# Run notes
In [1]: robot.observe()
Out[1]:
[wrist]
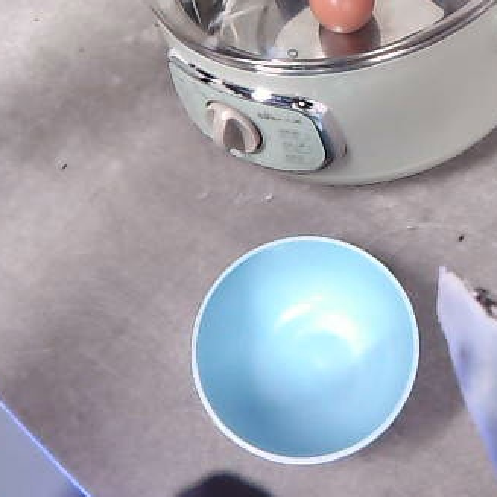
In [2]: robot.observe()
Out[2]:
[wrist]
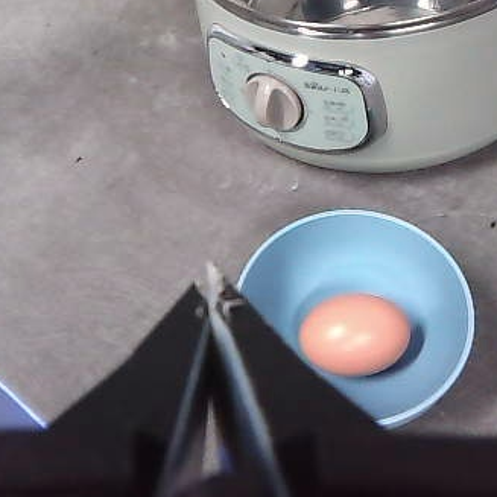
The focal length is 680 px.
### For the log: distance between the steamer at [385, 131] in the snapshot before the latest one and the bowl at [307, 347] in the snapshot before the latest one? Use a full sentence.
From the steamer at [385, 131] in the snapshot before the latest one to the bowl at [307, 347] in the snapshot before the latest one it is 5.3 in.

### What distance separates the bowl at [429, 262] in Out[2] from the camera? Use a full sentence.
The distance from the camera to the bowl at [429, 262] in Out[2] is 14.6 in.

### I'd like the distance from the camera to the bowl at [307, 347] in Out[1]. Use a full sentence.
The estimated depth of the bowl at [307, 347] in Out[1] from the camera is 15.8 in.

